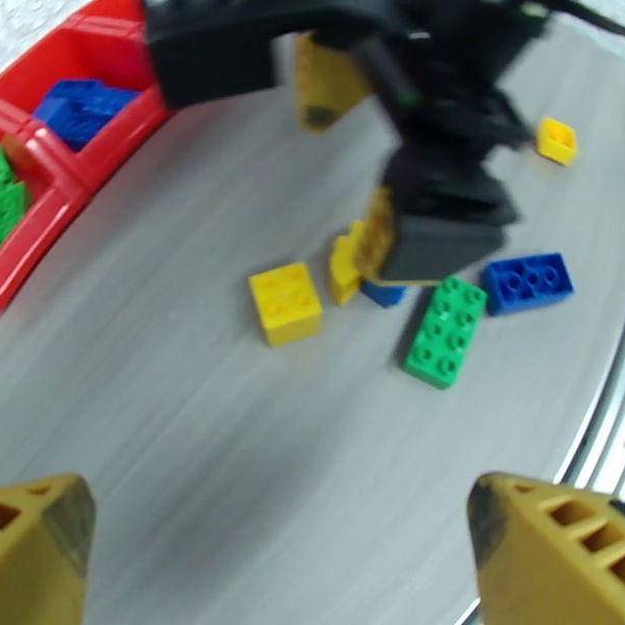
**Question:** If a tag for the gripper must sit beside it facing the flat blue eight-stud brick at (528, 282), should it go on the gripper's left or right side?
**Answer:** Right

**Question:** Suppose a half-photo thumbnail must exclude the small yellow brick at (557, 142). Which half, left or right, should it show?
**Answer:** Left

